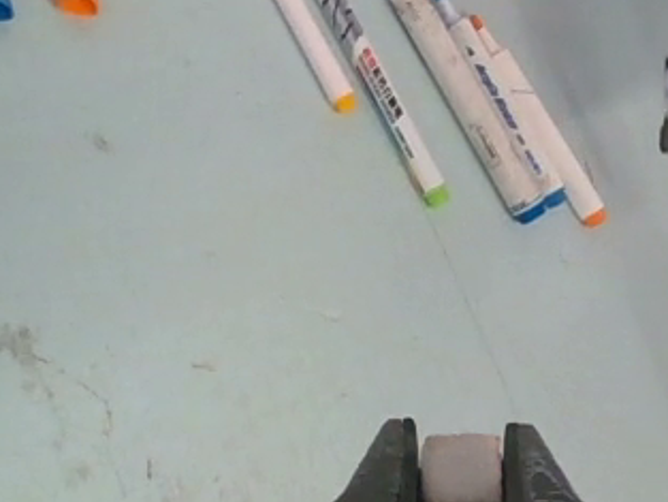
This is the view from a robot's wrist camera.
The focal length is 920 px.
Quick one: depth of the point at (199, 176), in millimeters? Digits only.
324

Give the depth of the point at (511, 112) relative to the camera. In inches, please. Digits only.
16.2

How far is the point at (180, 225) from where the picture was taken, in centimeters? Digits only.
31.4

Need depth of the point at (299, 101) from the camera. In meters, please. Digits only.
0.357

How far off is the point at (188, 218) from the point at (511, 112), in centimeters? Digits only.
16.6

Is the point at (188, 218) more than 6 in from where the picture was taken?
Yes.

